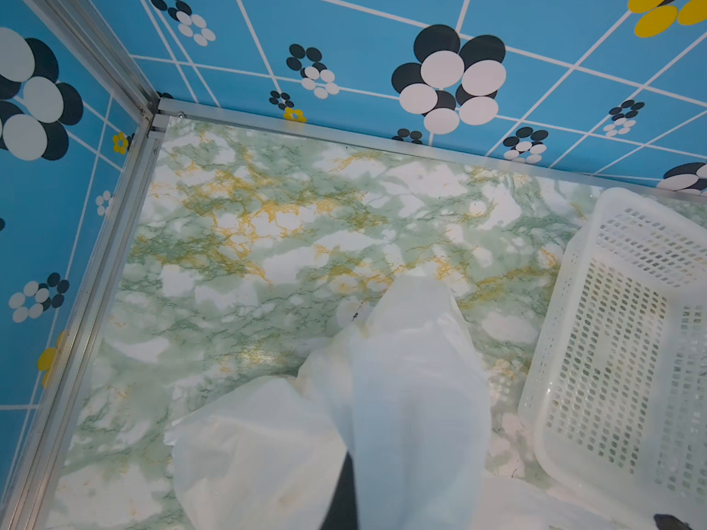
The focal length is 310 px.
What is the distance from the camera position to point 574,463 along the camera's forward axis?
0.414 m

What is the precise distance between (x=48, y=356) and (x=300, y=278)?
34.5 centimetres

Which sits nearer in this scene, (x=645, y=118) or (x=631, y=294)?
(x=645, y=118)

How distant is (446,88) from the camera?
0.409m

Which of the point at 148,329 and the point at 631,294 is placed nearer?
the point at 148,329

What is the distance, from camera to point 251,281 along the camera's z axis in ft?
1.450

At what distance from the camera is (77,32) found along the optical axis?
14.94 inches

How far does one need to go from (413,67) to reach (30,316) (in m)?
0.561

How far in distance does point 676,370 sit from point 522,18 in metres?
0.502

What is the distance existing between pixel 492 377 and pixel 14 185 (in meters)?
0.621

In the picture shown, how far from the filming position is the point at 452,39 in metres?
0.343

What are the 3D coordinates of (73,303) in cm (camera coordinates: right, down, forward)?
(-39.5, 5.0, 46.8)

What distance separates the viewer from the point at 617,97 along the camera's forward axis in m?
0.377

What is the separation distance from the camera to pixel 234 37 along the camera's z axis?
1.262 feet

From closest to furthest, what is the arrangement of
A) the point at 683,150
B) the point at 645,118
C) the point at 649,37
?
the point at 649,37 → the point at 645,118 → the point at 683,150

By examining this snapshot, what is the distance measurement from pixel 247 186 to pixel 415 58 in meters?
0.286

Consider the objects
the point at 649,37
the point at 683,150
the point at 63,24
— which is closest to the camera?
the point at 649,37

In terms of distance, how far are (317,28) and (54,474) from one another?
57.0cm

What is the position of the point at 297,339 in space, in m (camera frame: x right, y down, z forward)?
(-0.074, 0.093, 0.430)

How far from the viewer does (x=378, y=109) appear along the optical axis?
0.465 m

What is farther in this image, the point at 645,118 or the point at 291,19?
the point at 645,118

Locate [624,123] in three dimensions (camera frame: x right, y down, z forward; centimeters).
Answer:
(39.3, -19.2, 41.5)

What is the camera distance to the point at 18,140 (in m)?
0.357
